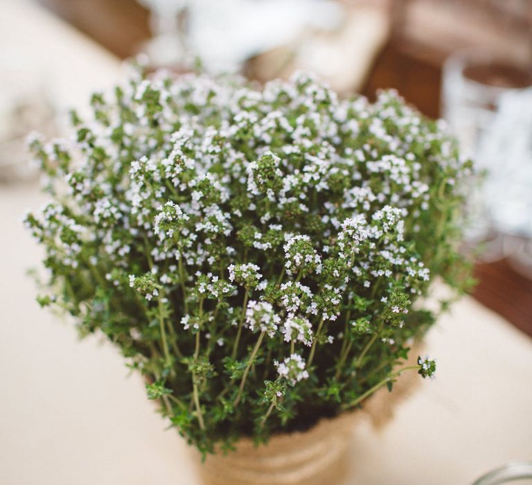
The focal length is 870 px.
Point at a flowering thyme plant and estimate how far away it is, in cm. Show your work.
Position in the image: (251, 246)
Edges: (25, 222), (465, 267)
Size in pixels = sqrt((465 - 25)^2 + (267 - 222)^2) = 442 px
True size ≈ 22.5 cm
Distance from the camera = focal length * true size / size in pixels = 870 * 22.5 / 442 = 44.3 cm
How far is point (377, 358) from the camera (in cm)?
44.8
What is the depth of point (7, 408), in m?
0.563
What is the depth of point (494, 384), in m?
0.582
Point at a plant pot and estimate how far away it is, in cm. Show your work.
Position in the image: (307, 445)
Edges: (203, 483), (419, 381)
Size in pixels = sqrt((419 - 203)^2 + (483 - 381)^2) = 239 px
True size ≈ 13.2 cm
Distance from the camera = focal length * true size / size in pixels = 870 * 13.2 / 239 = 48.1 cm
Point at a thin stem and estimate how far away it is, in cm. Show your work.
Position in the image: (195, 386)
Edges: (196, 333), (200, 429)
Size in pixels = sqrt((200 - 196)^2 + (429 - 333)^2) = 96 px
True size ≈ 4.5 cm
Distance from the camera = focal length * true size / size in pixels = 870 * 4.5 / 96 = 40.8 cm
